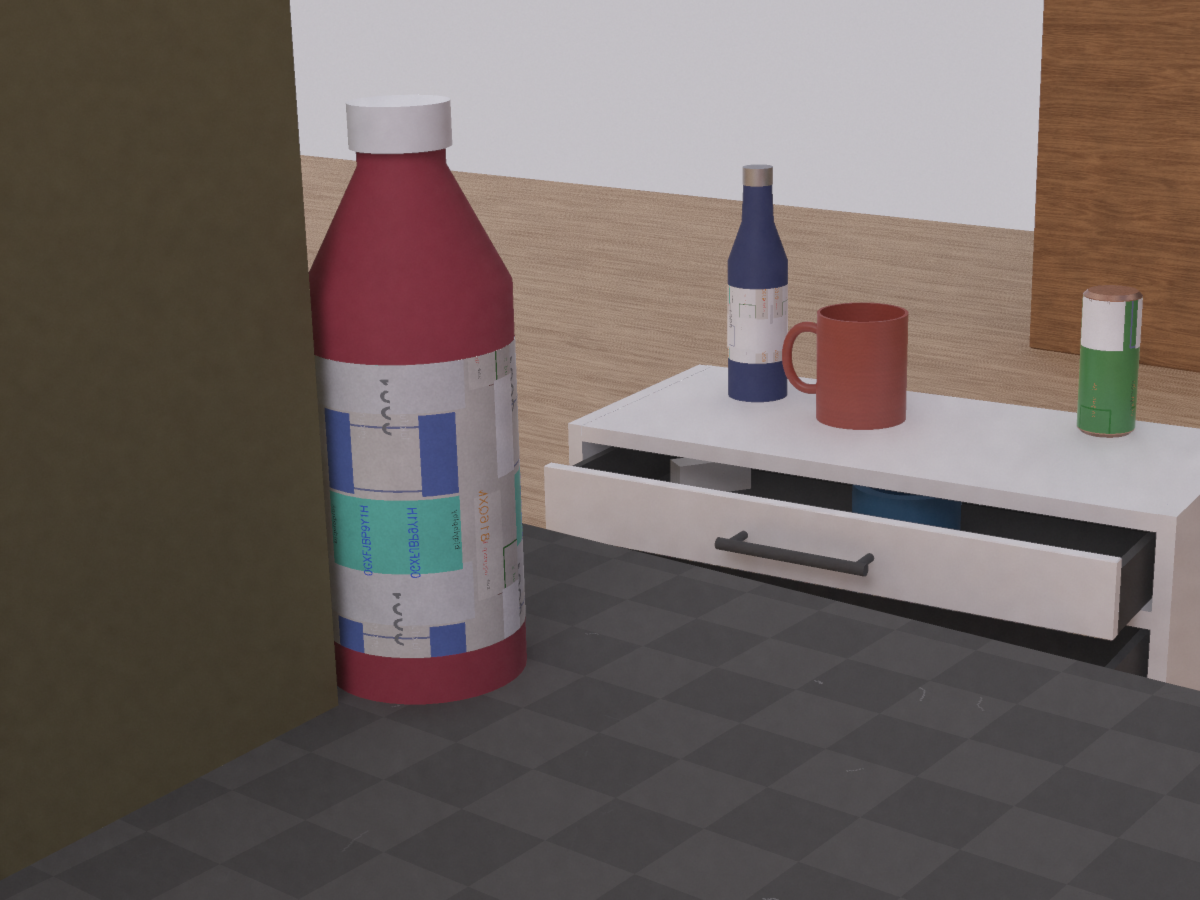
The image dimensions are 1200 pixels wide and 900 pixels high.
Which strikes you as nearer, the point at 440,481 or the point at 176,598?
the point at 176,598

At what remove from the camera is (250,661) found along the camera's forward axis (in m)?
0.54

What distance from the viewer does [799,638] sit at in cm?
61.8

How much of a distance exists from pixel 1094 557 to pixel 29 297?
120.0cm

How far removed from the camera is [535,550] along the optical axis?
2.308 feet

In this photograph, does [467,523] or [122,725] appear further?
[467,523]

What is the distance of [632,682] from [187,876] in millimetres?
159

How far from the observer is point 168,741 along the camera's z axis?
1.710ft

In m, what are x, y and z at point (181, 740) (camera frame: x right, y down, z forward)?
(-0.114, 0.079, 0.525)

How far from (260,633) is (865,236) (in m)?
4.70

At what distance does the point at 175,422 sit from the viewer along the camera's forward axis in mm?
506

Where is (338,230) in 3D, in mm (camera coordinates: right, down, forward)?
(-75, -63, 554)

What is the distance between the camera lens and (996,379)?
370.1 cm

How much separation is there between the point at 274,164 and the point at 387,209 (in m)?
0.04

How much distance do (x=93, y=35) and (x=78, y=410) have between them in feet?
0.30

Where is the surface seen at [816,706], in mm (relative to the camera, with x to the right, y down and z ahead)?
(64, 75, 568)

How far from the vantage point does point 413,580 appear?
56.5 centimetres

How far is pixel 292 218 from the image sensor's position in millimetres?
531

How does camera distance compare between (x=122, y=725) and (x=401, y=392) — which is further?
(x=401, y=392)

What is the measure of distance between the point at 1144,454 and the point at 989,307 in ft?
8.55

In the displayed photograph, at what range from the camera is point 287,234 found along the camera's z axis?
53.0 centimetres
